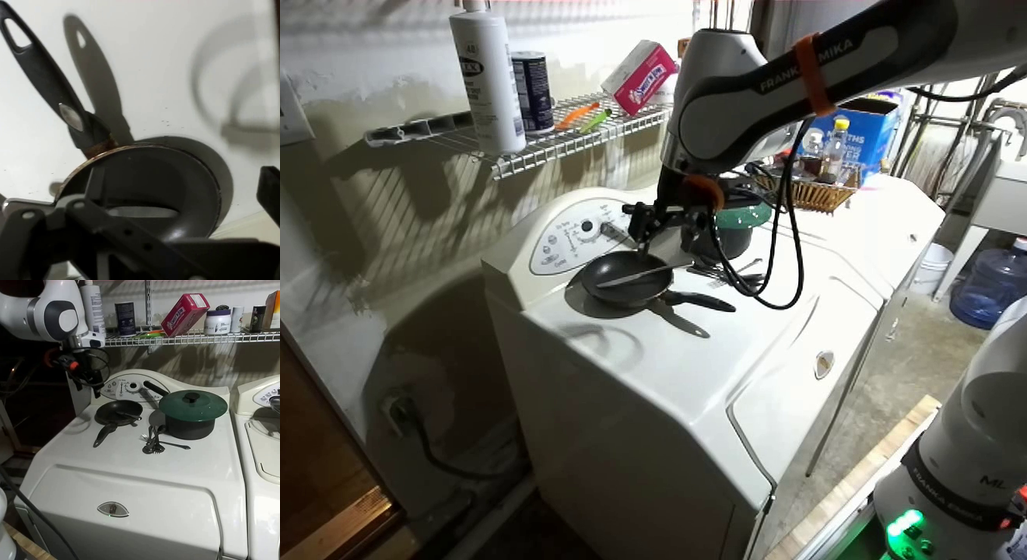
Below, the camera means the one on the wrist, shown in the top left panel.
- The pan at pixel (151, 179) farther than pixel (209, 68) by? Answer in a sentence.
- That's about 4.8 centimeters.
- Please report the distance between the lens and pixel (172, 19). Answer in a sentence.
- That's 28.0 centimeters.
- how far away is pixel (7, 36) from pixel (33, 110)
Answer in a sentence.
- My estimate is 10.2 centimeters.
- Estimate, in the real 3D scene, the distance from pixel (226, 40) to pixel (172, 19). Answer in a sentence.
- They're about 6.2 centimeters apart.
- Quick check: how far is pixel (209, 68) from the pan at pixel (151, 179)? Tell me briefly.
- Approximately 14.8 centimeters.
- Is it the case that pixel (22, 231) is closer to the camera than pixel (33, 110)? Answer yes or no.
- Yes
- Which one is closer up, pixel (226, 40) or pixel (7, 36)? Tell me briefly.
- Going with pixel (7, 36).
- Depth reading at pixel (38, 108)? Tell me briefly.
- 30.0 centimeters or so.
